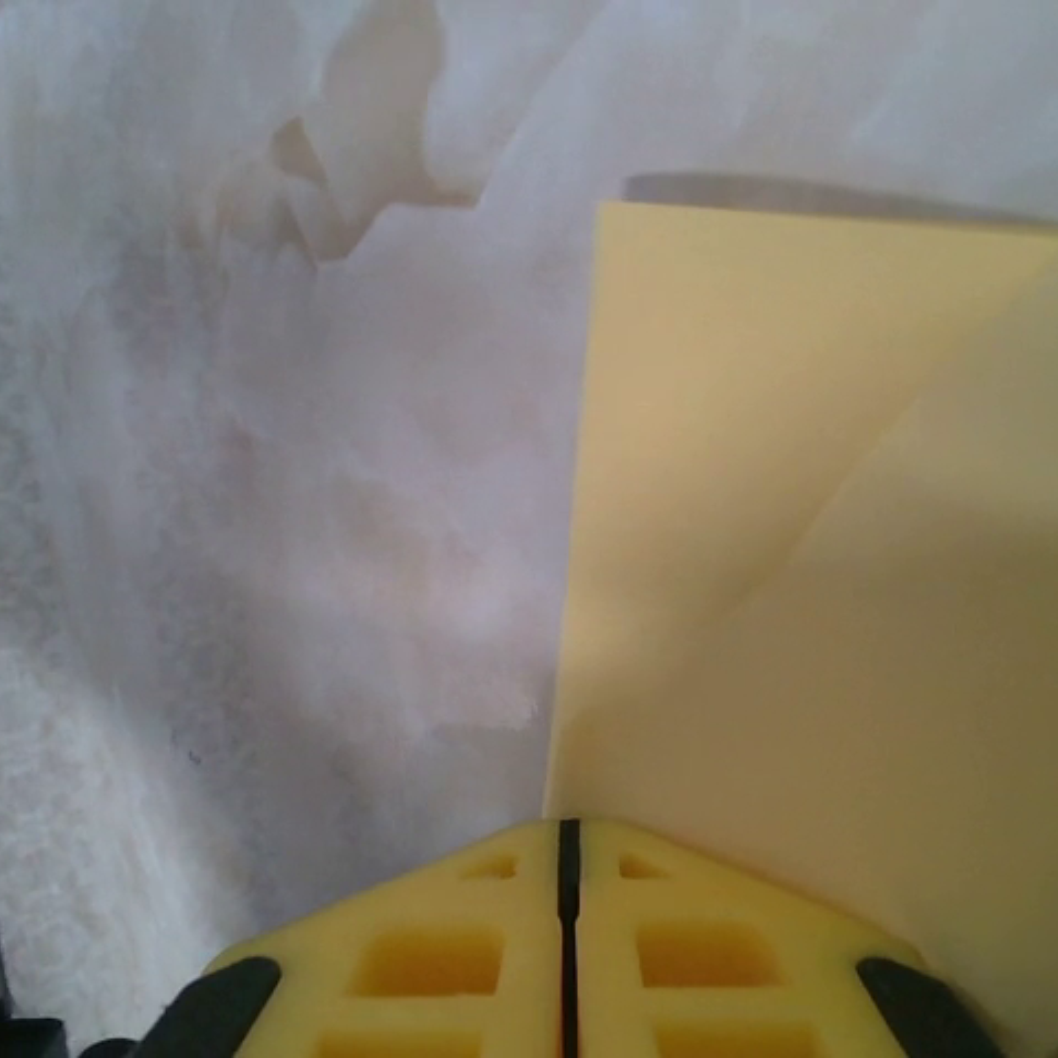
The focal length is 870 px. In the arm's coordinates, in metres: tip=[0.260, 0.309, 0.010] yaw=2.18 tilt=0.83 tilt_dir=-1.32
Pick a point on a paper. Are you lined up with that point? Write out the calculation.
Paper: pixel (981, 726)
Spot straight below the gripper: (593, 855)
Gap right in the image ≈ 0.039 m
Gap up in the image ≈ 0.028 m
Image right, in the arm's axes = (cos(yaw), sin(yaw)) = (cos(2.18), sin(2.18)) = (-0.572, 0.820)
Image up, in the arm's axes = (-sin(yaw), cos(yaw)) = (-0.820, -0.572)
Move = gap right × image right + gap up × image up = 0.039 × (-0.572, 0.820) + 0.028 × (-0.820, -0.572) = (-0.045, 0.016) m
New position = tip + move = (0.260, 0.309) + (-0.045, 0.016) = (0.215, 0.325) m
Distance to move = √((-0.045)² + 0.016²) = 0.048 m
Lined up (within 0.02 m)? 0.048 ≥ 0.02, so no
